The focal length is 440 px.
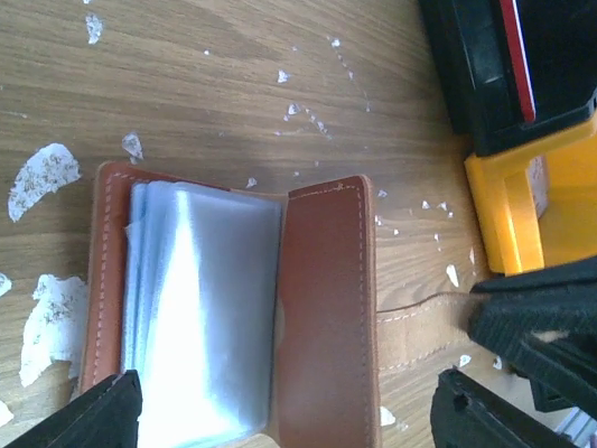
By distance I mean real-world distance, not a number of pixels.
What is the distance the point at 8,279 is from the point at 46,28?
7.7 centimetres

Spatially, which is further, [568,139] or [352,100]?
[568,139]

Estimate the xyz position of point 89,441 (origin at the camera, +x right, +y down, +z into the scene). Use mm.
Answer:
(-35, 36, 69)

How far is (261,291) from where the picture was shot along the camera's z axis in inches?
6.35

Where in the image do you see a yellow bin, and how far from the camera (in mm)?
(518,193), 298 mm

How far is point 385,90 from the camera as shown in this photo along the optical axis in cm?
26.1

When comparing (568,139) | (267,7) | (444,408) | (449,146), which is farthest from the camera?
(449,146)

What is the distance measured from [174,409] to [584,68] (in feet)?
1.224

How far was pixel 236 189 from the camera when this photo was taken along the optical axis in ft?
0.605

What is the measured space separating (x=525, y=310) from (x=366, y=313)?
0.050 m

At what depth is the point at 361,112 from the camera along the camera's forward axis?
0.245 metres

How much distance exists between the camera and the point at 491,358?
37.2 centimetres

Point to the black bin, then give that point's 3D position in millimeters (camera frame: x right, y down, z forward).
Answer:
(463, 70), at (100, -94, 275)

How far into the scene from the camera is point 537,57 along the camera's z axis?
0.397m

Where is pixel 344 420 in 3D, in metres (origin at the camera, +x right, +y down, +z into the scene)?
(0.014, 0.058, 0.127)

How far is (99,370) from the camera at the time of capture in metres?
0.129

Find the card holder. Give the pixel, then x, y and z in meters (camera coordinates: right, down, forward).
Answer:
[328,327], at (0.009, 0.033, 0.137)

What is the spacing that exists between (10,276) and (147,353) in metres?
0.046

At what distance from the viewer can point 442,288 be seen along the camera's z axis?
31.1 cm
